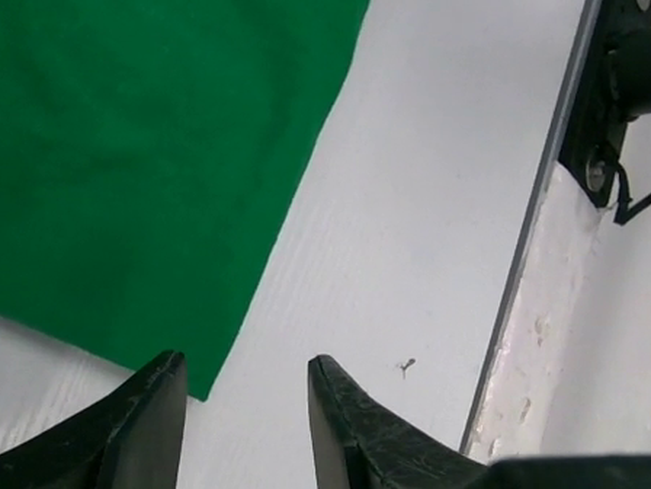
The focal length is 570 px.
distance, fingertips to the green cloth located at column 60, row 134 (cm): 9.7
